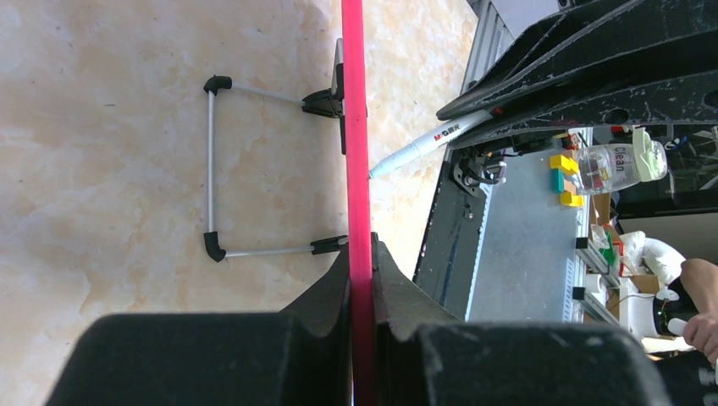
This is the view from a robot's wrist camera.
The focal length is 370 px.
Measure point x=247, y=150 to point x=499, y=73, straight line. In cm, please.
22.5 cm

Measure point x=92, y=68 to point x=499, y=340, straight line. In cm, please.
32.6 cm

Measure point x=407, y=46 to point x=109, y=271, straight line. In cm, please.
44.9 cm

How far from the camera would you say point x=407, y=46 is? In cm, please.
52.0 cm

Estimate how far from the lens point x=499, y=73 is. In cm, please.
20.5 cm

depth of point x=167, y=286
In cm, please.
27.6 cm

